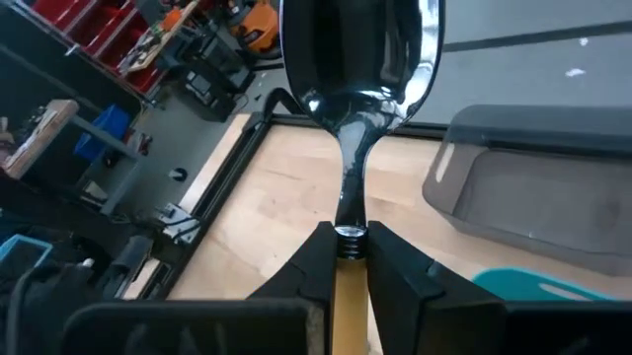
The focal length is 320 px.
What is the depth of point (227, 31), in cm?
310.1
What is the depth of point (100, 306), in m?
0.035
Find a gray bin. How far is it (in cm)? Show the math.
Position in the image: (527, 183)
Edge pixels: (526, 249), (530, 106)
Size in the image = √((530 − 526)² + (249 − 106)²) = 143 px
Actual size ≈ 15.9 cm
Distance = focal length × actual size ÷ size in the image = 320 × 15.9 ÷ 143 = 35.6 cm
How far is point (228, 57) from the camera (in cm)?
295.5
